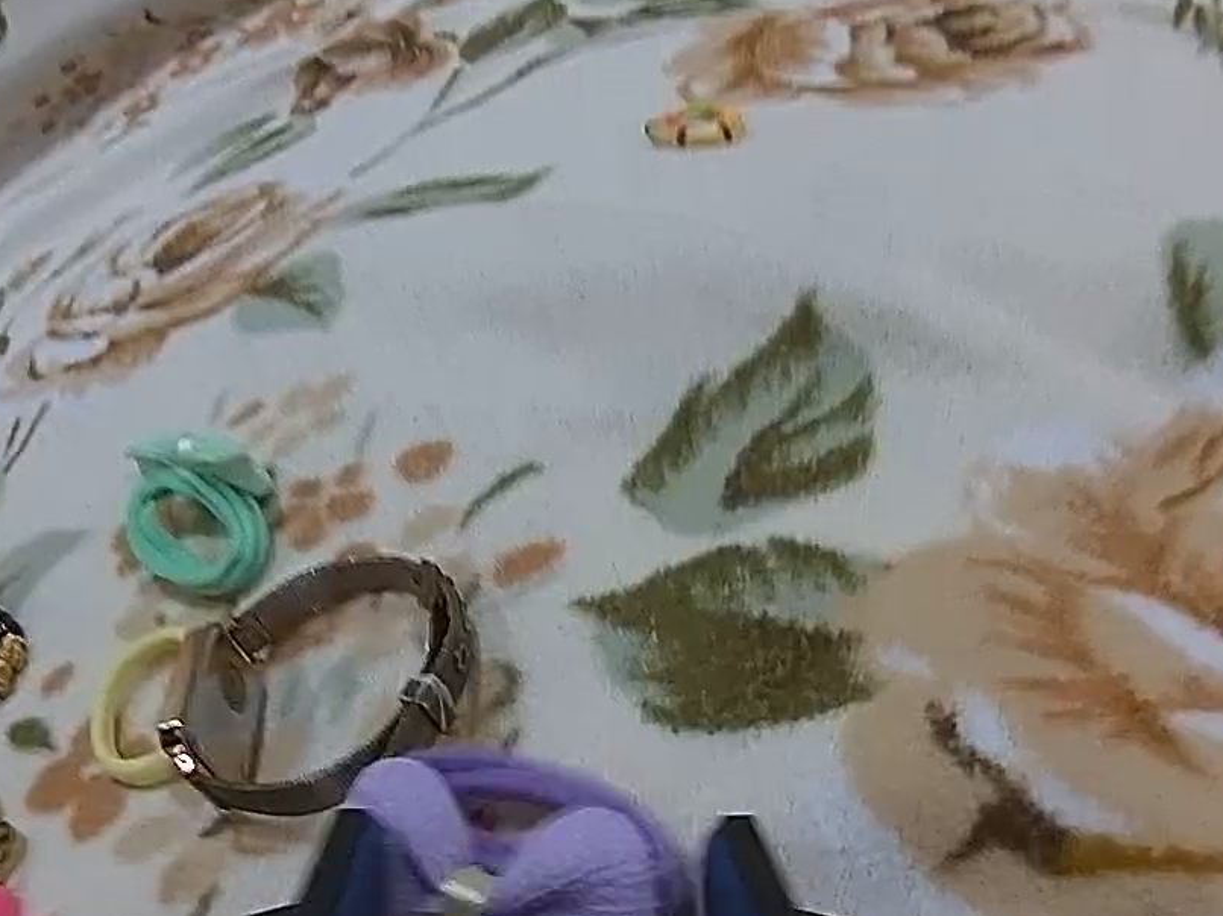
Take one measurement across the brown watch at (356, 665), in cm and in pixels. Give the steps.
Physical span ≈ 6.3 cm
Edge pixels: (177, 771), (463, 602)
Apparent span = √((463 - 177)² + (771 - 602)²) = 332 px
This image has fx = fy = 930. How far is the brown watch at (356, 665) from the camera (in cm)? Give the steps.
Distance from the camera = focal length × physical span / apparent span = 930 × 6.3 / 332 = 17.6 cm
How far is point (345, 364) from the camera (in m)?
0.247
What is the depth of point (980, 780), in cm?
11.9
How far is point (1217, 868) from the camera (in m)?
0.097
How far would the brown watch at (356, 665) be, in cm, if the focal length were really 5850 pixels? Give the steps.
Distance from the camera = focal length × physical span / apparent span = 5850 × 6.3 / 332 = 111.0 cm
